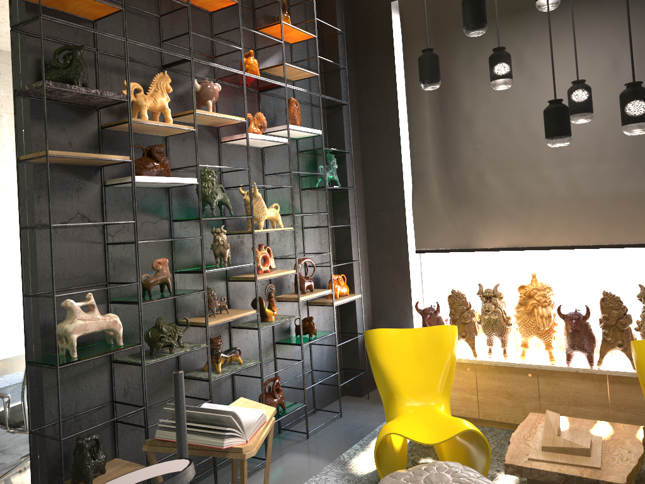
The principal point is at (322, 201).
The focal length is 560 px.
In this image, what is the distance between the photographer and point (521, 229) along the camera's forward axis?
468 cm

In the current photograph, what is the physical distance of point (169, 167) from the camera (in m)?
3.39

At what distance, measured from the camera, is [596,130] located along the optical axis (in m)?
4.38

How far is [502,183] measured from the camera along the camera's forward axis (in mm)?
4751

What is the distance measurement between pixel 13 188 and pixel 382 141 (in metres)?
3.36

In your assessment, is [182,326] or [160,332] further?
[182,326]

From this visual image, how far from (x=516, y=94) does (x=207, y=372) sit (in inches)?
130

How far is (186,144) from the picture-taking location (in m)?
3.80

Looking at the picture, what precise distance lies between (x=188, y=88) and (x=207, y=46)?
15.9 inches

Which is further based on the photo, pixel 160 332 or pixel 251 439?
pixel 160 332

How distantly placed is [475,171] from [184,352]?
2.91 m

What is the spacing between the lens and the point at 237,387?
4.04 metres

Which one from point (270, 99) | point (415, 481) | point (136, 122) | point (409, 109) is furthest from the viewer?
point (409, 109)

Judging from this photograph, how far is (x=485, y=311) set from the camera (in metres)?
4.17

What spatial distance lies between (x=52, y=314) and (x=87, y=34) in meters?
1.58

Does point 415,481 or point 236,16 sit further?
point 236,16

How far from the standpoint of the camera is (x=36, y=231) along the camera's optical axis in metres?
2.87

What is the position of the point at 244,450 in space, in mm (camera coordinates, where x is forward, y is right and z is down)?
(2739, -386, 1225)

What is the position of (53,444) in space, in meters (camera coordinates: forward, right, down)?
(2.86, -1.38, 1.25)

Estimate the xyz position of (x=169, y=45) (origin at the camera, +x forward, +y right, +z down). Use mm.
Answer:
(3732, -1023, -1044)

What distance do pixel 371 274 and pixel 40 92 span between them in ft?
11.4

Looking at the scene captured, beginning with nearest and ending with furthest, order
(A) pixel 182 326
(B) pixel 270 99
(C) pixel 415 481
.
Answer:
(C) pixel 415 481, (A) pixel 182 326, (B) pixel 270 99

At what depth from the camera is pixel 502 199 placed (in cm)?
475
